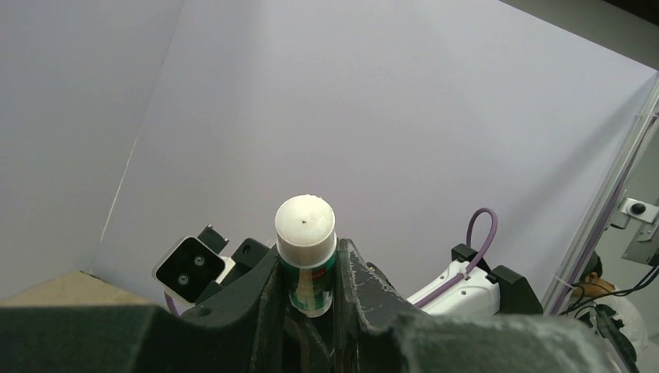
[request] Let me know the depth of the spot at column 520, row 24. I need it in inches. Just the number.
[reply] 28.1
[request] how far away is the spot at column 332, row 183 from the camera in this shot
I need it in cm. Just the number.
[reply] 77.1
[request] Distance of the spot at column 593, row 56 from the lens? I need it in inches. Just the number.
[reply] 28.0
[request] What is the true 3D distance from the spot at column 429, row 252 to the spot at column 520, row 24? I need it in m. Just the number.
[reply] 0.538
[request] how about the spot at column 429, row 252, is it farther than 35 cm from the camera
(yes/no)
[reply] yes
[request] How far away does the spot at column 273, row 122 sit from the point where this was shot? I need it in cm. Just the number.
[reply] 76.5
